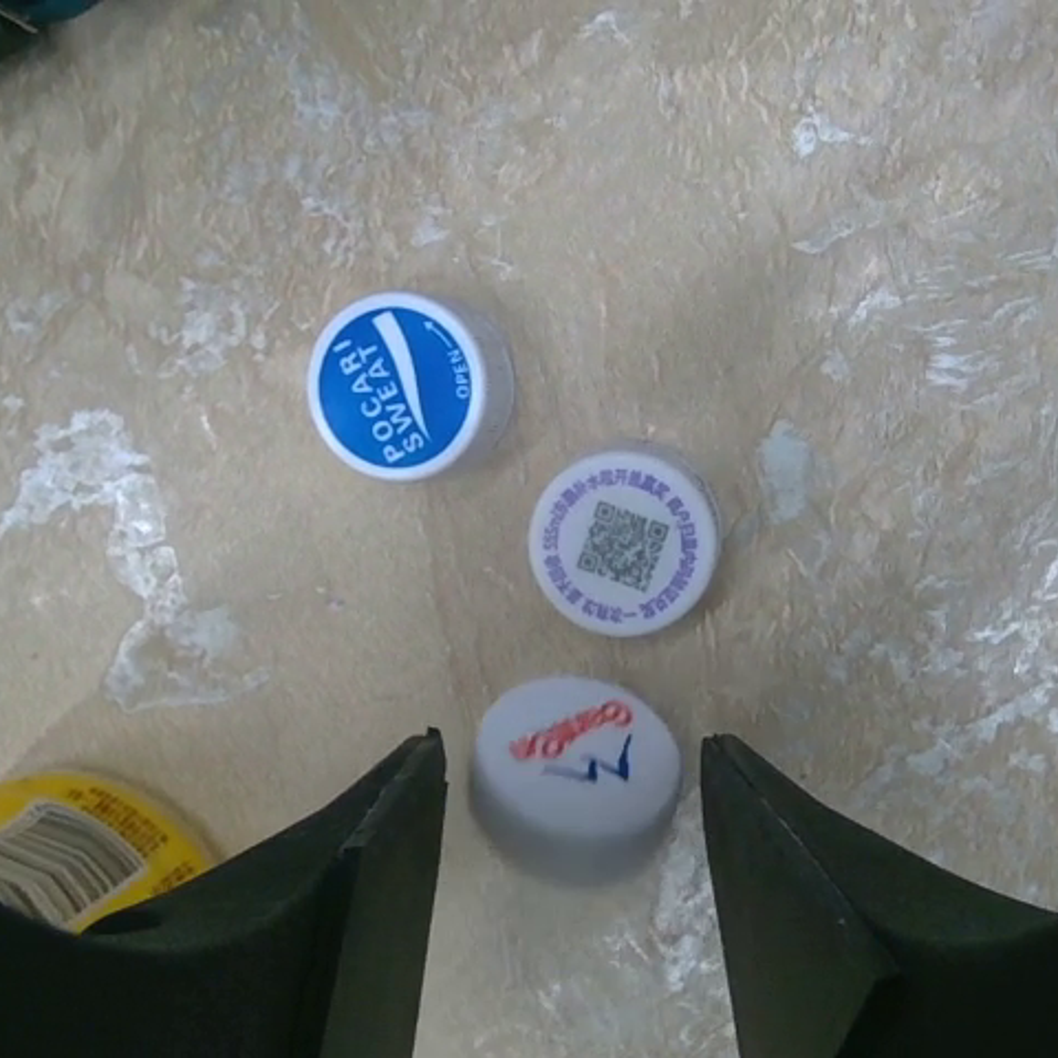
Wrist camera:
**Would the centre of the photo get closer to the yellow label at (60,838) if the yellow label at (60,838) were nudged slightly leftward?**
No.

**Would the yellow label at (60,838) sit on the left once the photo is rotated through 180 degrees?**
No.

